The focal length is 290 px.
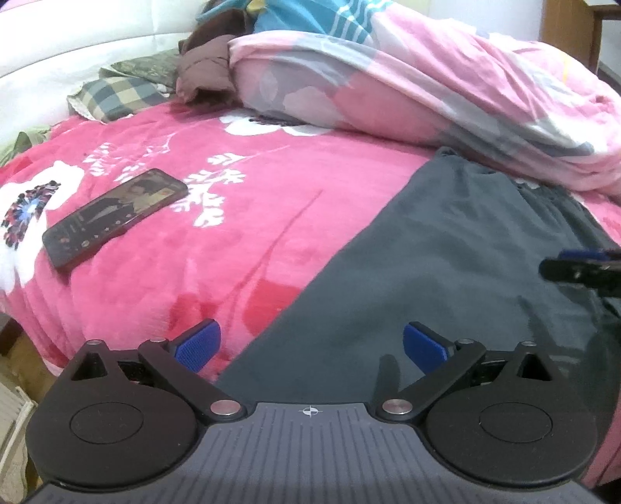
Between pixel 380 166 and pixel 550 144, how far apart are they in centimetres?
34.9

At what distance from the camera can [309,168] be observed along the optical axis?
349 millimetres

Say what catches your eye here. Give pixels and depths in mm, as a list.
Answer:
- checked pillow (112, 97): 501 mm
- dark phone (116, 217): 231 mm
- pink floral blanket (252, 186): 298 mm
- bunched pink duvet (427, 85): 384 mm

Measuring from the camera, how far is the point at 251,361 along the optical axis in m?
0.144

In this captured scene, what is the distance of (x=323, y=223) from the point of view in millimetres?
252

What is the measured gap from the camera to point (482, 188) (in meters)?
0.320

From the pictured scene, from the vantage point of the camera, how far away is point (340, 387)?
0.139m

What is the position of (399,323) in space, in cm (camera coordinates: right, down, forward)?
(5.5, 4.2, 17.3)

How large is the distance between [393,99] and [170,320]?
17.56 inches

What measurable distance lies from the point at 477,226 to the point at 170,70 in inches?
32.01

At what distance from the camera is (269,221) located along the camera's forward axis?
0.248m

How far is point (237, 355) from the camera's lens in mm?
147

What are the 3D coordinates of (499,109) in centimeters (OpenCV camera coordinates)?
(30.6, -23.9, 35.7)

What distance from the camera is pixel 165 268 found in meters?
0.194

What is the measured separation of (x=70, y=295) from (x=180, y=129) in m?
0.385

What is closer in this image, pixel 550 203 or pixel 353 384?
pixel 353 384

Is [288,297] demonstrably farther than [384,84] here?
No

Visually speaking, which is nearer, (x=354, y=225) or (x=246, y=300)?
(x=246, y=300)
